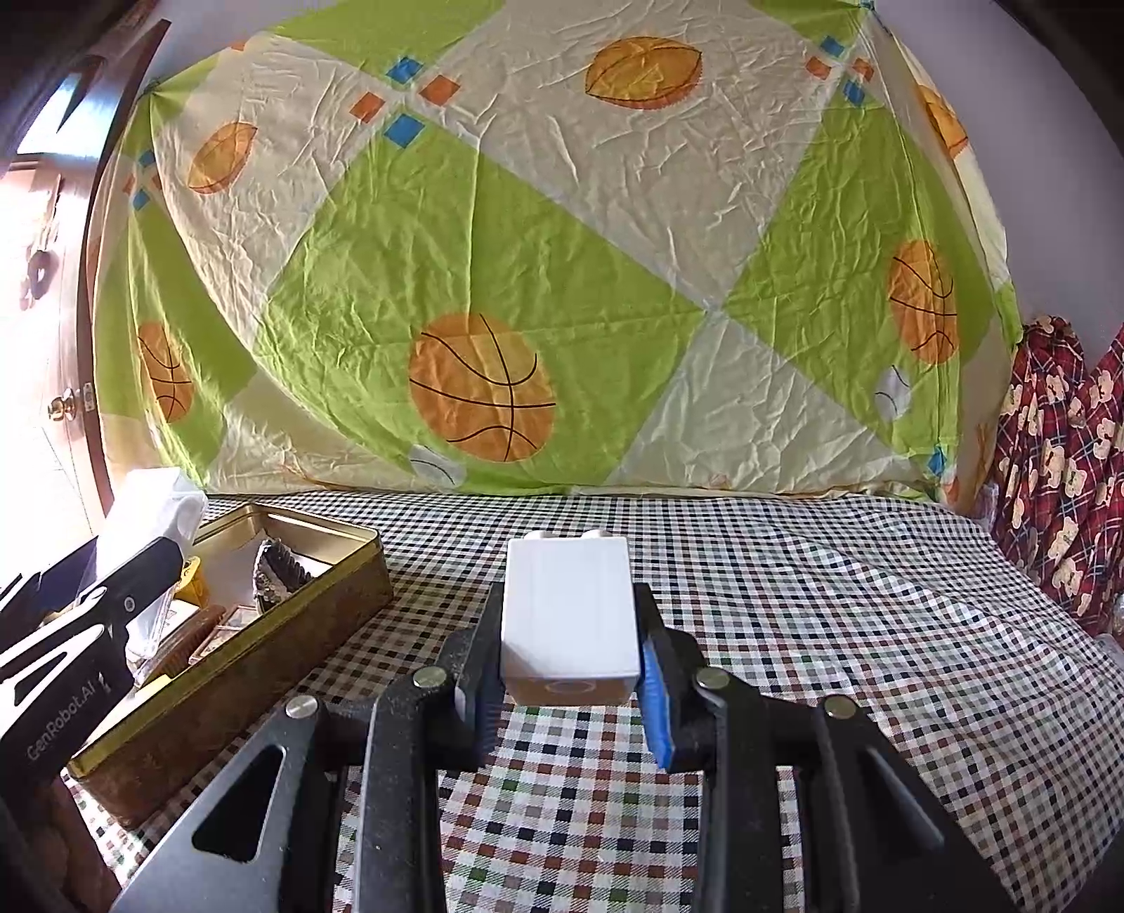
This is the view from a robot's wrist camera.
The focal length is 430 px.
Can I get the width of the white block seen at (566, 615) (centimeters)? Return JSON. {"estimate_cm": 3.1}
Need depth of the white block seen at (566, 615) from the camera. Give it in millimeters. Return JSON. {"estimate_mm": 97}
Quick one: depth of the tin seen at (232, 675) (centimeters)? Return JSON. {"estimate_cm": 16.1}
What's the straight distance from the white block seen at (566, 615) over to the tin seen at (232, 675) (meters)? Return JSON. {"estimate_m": 0.202}
